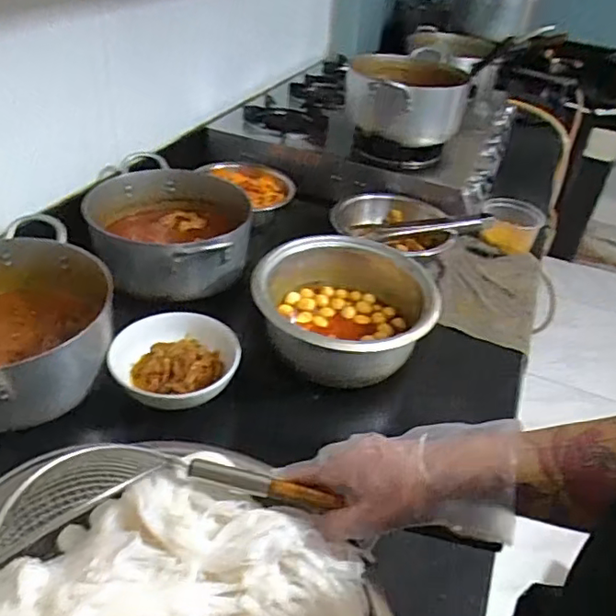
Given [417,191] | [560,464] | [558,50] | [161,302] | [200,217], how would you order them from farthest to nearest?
[558,50] → [417,191] → [200,217] → [161,302] → [560,464]

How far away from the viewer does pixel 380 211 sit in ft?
3.982

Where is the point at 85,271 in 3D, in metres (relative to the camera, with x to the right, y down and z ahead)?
(-0.336, -0.055, 0.862)

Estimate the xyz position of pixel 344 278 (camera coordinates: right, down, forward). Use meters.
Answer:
(0.061, -0.050, 0.960)

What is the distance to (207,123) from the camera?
1.319 meters

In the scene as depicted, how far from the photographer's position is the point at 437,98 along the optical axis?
1.162m

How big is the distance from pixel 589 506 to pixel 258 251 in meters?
0.847

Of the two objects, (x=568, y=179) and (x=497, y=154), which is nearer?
(x=497, y=154)

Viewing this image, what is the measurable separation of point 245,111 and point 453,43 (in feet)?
3.255

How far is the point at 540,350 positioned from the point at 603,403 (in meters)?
0.291

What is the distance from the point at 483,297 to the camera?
3.536ft

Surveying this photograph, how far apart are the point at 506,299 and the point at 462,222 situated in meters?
0.170

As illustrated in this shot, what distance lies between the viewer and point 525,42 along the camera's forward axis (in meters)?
1.829

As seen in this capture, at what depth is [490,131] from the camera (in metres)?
1.510

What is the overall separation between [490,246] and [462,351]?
1.264ft

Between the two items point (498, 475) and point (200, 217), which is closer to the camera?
point (498, 475)

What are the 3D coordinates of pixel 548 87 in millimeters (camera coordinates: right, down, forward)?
(972, -890, 2313)

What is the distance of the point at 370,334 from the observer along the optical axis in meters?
0.903

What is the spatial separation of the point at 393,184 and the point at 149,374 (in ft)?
2.311

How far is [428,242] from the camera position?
1.121m

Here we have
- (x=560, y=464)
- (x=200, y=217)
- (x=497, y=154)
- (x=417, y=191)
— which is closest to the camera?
(x=560, y=464)

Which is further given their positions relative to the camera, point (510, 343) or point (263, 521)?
point (510, 343)

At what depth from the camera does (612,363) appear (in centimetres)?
216.0
